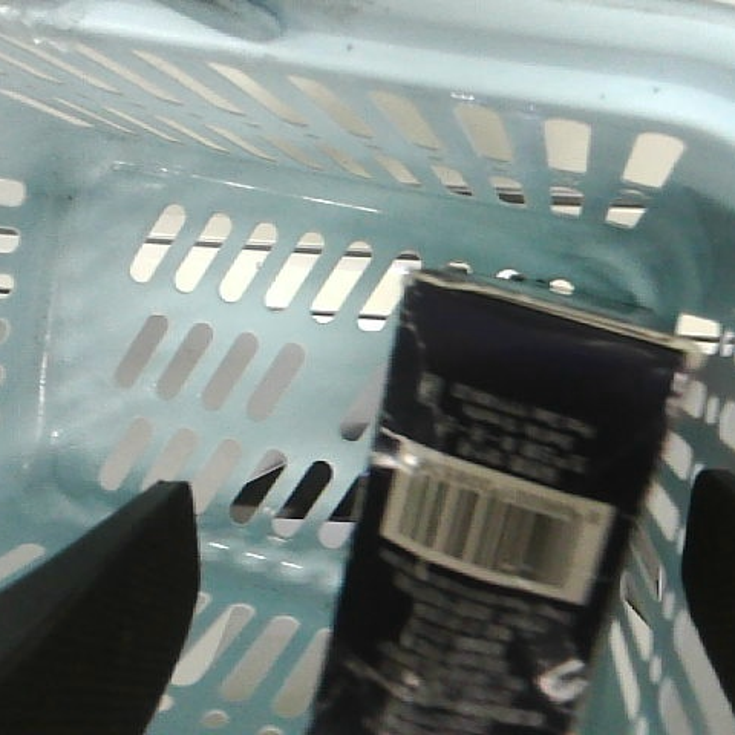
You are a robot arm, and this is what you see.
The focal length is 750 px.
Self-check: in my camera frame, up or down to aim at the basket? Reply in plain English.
Aiming the end effector at the basket requires, in the camera image, a move up.
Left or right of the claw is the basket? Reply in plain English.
To center on the basket, the arm must translate left.
